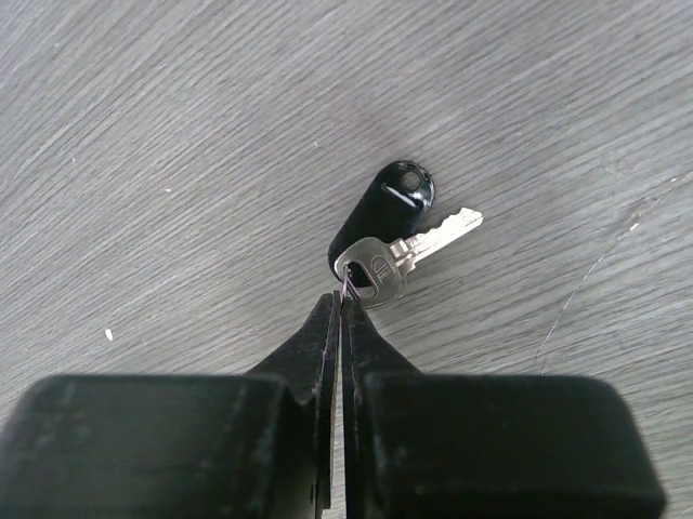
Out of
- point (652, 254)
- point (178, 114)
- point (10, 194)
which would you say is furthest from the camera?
point (10, 194)

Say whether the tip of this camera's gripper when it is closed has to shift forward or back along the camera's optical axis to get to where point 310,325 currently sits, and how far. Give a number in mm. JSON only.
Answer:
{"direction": "back", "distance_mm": 36}

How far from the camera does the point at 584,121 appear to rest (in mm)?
129

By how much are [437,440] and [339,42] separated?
14.6cm

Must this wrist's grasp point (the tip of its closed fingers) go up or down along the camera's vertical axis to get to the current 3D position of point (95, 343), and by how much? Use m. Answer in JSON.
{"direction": "down", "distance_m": 0.024}

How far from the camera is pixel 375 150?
5.89 inches

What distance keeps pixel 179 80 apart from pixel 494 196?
12.9 cm

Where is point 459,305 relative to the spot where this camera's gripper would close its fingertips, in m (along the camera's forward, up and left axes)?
(0.001, 0.001, -0.042)

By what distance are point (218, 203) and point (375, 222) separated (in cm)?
6.8

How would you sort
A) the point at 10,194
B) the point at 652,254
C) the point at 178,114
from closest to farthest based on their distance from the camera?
the point at 652,254, the point at 178,114, the point at 10,194

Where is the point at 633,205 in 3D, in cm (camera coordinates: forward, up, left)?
(12.9, 1.6, -8.8)

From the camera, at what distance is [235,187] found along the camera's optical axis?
6.65 inches

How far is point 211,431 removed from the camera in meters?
0.031

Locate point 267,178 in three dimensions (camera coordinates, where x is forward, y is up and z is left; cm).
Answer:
(16.4, 3.1, 3.1)

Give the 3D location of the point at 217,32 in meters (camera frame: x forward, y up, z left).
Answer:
(0.159, 0.086, 0.050)

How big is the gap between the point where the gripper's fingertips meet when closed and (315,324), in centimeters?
3.6

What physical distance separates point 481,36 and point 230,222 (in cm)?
11.3

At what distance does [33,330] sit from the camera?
22.1cm

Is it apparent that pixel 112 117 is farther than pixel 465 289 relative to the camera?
Yes

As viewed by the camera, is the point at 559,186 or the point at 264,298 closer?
the point at 559,186

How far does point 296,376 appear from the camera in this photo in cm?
7.9

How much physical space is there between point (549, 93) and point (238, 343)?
0.150 meters

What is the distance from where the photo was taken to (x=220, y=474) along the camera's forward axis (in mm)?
29

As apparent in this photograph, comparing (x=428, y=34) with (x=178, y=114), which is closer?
(x=428, y=34)

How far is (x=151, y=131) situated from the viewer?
0.176 meters

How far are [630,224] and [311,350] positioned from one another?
10.7cm

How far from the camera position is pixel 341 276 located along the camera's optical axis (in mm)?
149
